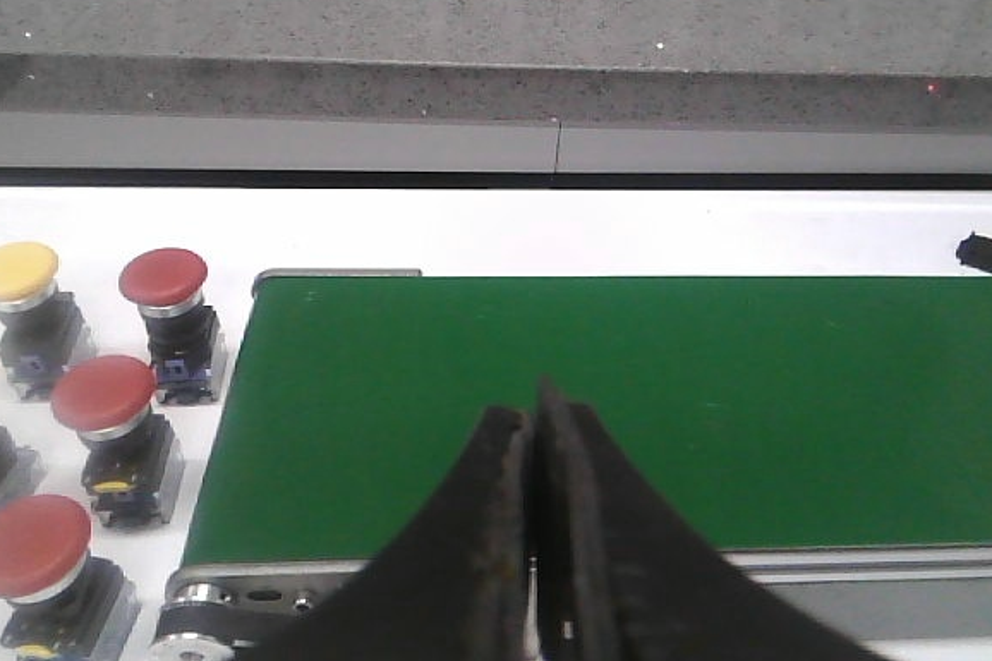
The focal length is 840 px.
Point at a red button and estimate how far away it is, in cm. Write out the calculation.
Pixel: (35, 539)
Opposite edges: (35, 497), (35, 593)
Apparent size = 593 - 497 = 96 px
True size ≈ 3.5 cm
Distance = focal length · true size / apparent size = 840 · 3.5 / 96 = 30.6 cm
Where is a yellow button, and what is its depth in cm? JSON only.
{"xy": [16, 270], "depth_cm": 39.0}
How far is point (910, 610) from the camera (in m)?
0.336
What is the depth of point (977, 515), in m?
0.323
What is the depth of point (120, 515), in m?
0.372
